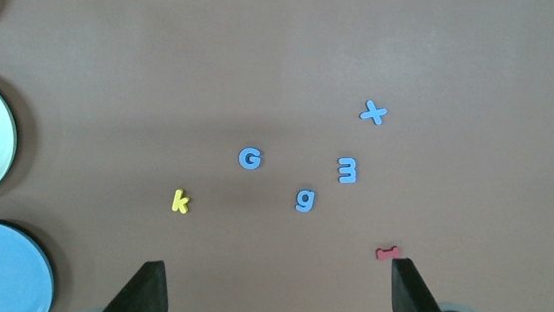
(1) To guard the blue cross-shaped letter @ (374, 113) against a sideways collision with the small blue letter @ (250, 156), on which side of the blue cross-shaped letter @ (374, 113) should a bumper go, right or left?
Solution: left
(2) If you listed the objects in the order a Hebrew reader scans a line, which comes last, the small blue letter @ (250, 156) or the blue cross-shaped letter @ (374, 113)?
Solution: the small blue letter
